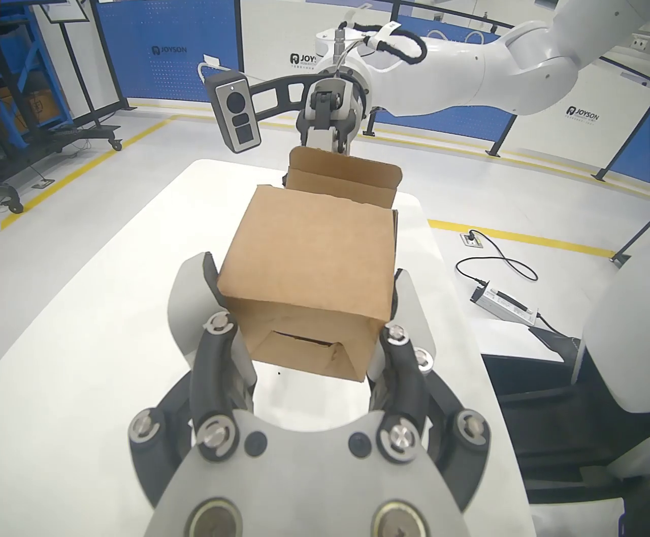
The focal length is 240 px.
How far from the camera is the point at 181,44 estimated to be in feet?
7.592

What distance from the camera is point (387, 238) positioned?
4.87 inches

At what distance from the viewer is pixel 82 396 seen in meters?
0.238

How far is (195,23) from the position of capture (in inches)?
85.73

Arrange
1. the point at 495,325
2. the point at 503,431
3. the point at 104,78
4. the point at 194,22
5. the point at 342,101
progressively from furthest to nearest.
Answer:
the point at 104,78, the point at 194,22, the point at 495,325, the point at 503,431, the point at 342,101

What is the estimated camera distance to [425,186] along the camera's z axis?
6.694 feet

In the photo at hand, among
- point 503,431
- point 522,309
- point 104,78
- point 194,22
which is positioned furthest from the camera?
point 104,78

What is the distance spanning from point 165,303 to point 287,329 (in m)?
0.290

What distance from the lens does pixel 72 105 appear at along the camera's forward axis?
7.103ft

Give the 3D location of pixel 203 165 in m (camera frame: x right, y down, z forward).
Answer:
(-0.275, -0.277, 0.614)

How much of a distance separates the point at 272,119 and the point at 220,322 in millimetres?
3256

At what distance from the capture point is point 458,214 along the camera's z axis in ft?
5.816

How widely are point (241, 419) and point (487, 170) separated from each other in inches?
123.40

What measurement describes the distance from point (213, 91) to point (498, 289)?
5.127ft

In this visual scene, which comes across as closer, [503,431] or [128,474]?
[128,474]

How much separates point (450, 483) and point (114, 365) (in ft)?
1.104

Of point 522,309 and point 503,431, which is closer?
point 503,431

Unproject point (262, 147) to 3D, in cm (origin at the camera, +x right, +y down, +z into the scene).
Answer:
(-45.7, -119.5, 229.7)

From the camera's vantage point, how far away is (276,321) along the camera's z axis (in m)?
0.108

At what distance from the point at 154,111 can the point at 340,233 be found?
3817 millimetres

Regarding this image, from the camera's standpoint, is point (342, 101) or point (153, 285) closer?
point (342, 101)

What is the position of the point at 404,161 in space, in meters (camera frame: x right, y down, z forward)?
(0.936, -1.105, 2.377)

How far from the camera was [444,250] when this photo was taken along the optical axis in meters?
1.473
